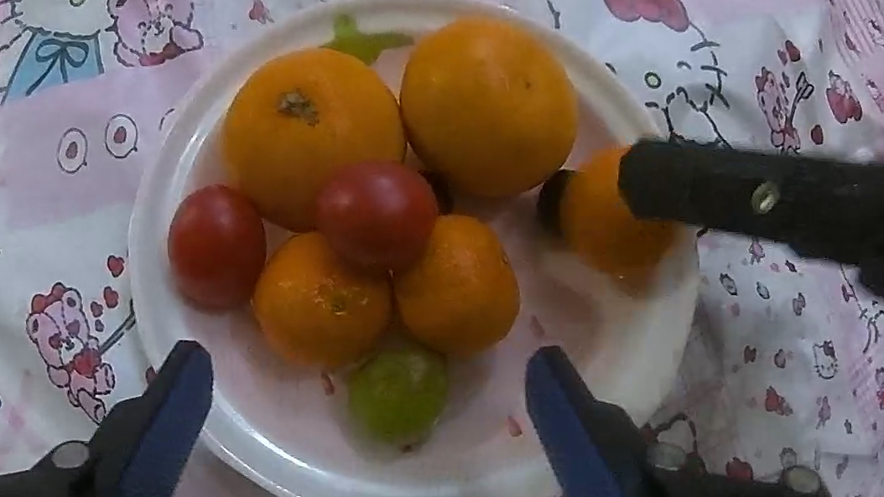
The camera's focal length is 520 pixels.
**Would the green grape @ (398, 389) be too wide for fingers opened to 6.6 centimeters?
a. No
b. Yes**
a

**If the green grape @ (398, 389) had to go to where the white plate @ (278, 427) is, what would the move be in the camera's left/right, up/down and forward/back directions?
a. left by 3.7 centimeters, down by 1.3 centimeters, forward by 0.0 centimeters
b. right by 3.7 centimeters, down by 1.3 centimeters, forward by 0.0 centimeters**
a

